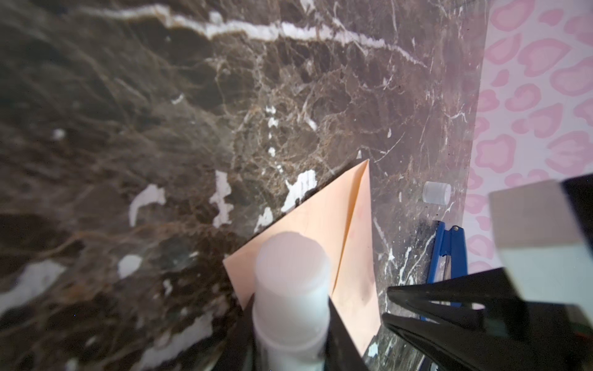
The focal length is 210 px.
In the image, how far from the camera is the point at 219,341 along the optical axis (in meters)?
0.086

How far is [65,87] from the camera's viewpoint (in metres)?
0.050

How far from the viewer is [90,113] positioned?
0.054 meters

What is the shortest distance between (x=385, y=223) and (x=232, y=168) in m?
0.163

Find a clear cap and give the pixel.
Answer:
[435,192]

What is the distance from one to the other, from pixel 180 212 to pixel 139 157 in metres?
0.020

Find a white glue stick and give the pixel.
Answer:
(292, 273)

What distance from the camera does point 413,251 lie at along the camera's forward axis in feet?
0.865

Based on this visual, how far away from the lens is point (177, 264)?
0.072m

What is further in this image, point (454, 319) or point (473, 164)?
point (473, 164)

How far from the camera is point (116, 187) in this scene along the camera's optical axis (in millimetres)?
59

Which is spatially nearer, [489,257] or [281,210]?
[281,210]

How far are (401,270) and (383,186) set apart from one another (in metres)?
0.116

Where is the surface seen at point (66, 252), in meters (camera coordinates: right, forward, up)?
(-0.057, 0.053, -0.016)

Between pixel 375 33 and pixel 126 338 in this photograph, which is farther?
pixel 375 33

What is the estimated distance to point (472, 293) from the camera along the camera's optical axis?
12.9 cm

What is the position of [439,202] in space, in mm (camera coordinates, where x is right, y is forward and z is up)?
(189, 260, -21)

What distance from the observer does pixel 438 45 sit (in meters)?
0.247

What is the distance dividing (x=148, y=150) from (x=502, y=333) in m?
0.217
